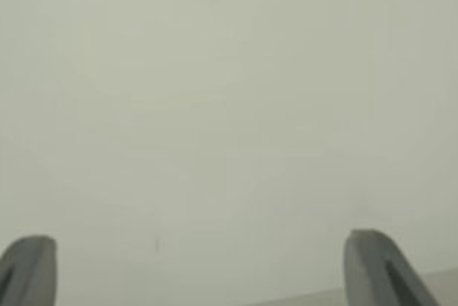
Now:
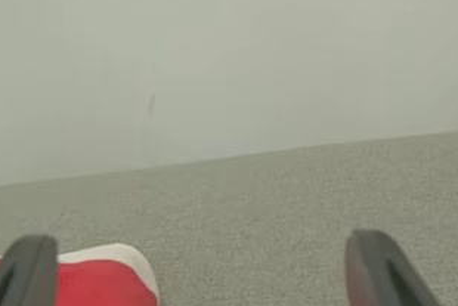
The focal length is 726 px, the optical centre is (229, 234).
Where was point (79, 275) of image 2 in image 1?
out of view
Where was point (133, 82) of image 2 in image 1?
[135, 225]
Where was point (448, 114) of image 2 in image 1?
out of view
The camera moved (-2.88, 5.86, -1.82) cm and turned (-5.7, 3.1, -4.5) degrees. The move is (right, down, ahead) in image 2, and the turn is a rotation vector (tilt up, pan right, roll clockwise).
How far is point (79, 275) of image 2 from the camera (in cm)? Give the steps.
In image 1: out of view, so can't triangulate
Depth ~ 28.7 cm
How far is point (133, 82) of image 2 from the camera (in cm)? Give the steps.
In image 1: (135, 225)
Lens distortion: small
Corrected for the turn = (135, 225) rotated by (5.7, -3.1, 4.5) degrees = (98, 143)
Parallax in y = 143 - 82 = 61 px
Pixels from centre = 143 - 234 = -91 px
Depth = (focal length * move down - pixels from centre * move ahead) / parallax = (726 * 5.86 - (-91) * (-1.82)) / 61 = (4254.36 - 165.62) / 61 = 4088.74 / 61 = 67.0 cm
